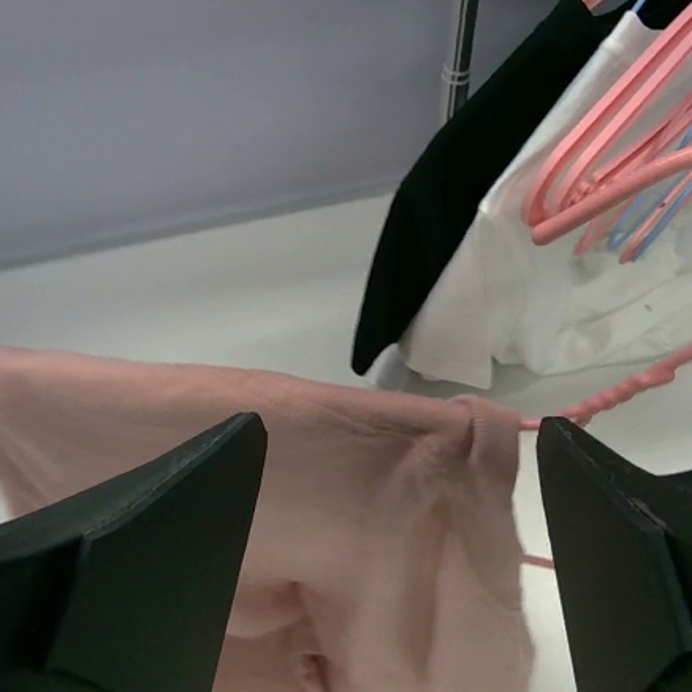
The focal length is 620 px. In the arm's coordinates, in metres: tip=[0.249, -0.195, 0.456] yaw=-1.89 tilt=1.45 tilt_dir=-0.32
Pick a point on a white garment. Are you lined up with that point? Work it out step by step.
White garment: pixel (513, 303)
Where the gripper would land if lowered vertically: (406, 657)
Gap right in the image ~ 0.084 m
Gap up in the image ~ 0.240 m
Image right, in the arm's axes = (cos(yaw), sin(yaw)) = (cos(-1.89), sin(-1.89)) = (-0.314, -0.949)
Image up, in the arm's axes = (-sin(yaw), cos(yaw)) = (0.949, -0.314)
Move = gap right * image right + gap up * image up = 0.084 * (-0.314, -0.949) + 0.240 * (0.949, -0.314) = (0.201, -0.155) m
Goal = tip + move = (0.249, -0.195) + (0.201, -0.155) = (0.450, -0.350) m
Length of the move = sqrt(0.201**2 + (-0.155)**2) = 0.254 m
Lined up (within 0.02 m)? 0.254 >= 0.02, so no
